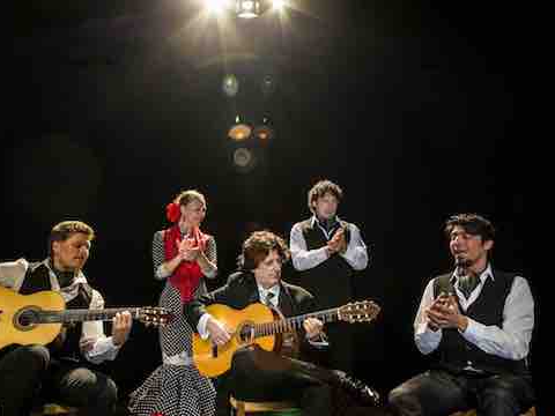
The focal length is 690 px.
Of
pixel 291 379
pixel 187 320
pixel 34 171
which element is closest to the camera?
pixel 291 379

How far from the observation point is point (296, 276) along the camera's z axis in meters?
5.52

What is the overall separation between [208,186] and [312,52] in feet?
4.78

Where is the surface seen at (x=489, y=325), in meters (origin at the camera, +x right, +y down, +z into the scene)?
(1.11, 0.62, 3.65)

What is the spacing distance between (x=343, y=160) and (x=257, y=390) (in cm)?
271

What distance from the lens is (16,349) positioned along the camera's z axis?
11.5 feet

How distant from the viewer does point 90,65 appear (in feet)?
18.5

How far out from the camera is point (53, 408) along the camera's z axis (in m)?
3.51

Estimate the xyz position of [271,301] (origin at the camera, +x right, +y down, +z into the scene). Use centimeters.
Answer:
(-4, 55, 404)

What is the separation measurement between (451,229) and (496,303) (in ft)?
1.65

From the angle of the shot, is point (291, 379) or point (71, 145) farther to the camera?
point (71, 145)

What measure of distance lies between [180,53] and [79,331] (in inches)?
112

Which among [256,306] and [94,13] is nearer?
[256,306]

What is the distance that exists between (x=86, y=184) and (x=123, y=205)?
0.34 metres

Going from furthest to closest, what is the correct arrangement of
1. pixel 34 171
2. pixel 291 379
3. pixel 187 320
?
pixel 34 171
pixel 187 320
pixel 291 379

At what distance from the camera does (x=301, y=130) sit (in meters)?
5.98

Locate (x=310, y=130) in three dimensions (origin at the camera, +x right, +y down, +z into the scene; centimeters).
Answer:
(28, -67, 595)

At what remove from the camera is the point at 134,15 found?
18.8 feet

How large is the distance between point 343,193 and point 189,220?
1.61 m

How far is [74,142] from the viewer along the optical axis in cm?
558

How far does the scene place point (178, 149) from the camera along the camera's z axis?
231 inches

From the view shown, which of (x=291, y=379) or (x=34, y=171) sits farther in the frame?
(x=34, y=171)

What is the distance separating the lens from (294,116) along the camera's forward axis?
5.98 m
